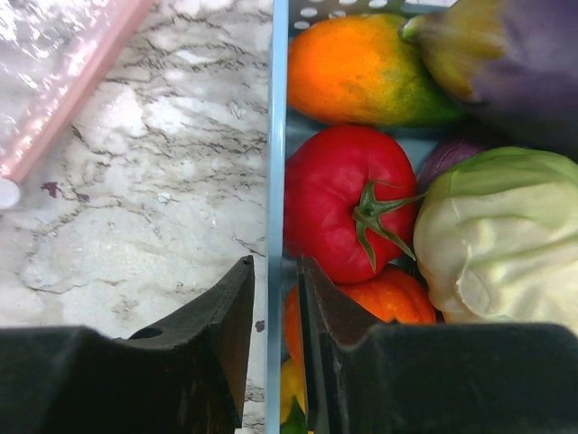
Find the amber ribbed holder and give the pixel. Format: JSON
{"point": null}
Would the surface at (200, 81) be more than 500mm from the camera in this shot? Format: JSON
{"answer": false}
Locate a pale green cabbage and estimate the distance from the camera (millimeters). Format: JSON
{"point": [497, 244], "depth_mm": 133}
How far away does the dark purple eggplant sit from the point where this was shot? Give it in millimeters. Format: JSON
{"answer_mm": 125}
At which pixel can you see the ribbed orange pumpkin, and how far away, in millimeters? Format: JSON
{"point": [388, 303], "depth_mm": 172}
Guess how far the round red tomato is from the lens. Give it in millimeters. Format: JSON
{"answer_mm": 167}
